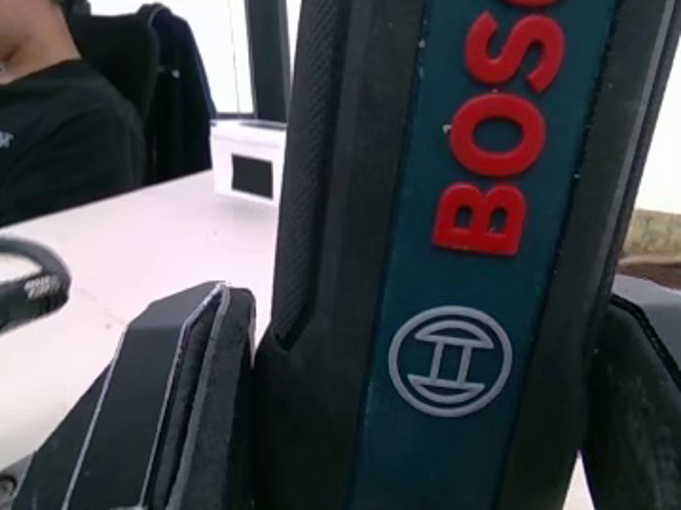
(1) Determine whether the surface at (78, 107) or the surface at (467, 211) is closer to the camera.
Solution: the surface at (467, 211)
(2) What's the camera's distance to the surface at (680, 378)?
Solution: 7.0 cm
(3) Let me know the depth of the surface at (397, 313).
Solution: 7.0 cm
(4) Estimate the real-world distance between the surface at (680, 378) and the surface at (467, 211).
Solution: 2.5 cm
(5) How far back from the lens is the surface at (503, 321)?
Solution: 7.1 cm
